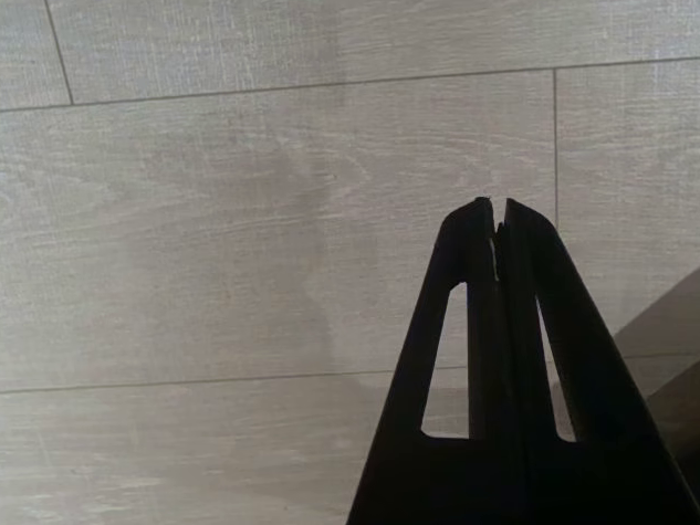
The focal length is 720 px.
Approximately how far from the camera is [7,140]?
0.465 metres

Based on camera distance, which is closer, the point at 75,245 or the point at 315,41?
the point at 315,41

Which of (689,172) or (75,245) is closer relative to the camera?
(689,172)

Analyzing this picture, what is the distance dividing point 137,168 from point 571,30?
0.272 meters

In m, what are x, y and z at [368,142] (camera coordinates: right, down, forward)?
(0.013, -0.073, 0.433)

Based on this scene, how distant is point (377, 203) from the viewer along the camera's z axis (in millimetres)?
447

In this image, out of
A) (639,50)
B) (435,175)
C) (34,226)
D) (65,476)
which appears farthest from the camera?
(65,476)

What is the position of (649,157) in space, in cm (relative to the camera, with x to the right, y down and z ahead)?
(18.0, -6.4, 41.3)

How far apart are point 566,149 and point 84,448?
40.3 centimetres

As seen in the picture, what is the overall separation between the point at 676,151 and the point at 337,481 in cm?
32.9

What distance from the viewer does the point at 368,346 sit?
1.604 ft

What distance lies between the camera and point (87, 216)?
477 millimetres

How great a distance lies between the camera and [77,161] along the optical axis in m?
0.463

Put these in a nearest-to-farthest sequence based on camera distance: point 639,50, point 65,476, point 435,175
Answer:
1. point 639,50
2. point 435,175
3. point 65,476

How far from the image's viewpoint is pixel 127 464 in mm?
552

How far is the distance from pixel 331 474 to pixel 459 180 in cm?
24.1

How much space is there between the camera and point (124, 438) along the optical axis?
543 mm

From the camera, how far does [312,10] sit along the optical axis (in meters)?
0.408

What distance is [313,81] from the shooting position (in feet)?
1.388

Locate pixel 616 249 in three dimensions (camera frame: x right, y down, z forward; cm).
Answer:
(16.9, -0.9, 43.9)

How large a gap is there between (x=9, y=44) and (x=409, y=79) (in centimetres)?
23.4

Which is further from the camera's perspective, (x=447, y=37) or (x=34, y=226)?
(x=34, y=226)

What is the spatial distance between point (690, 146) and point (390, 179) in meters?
0.181
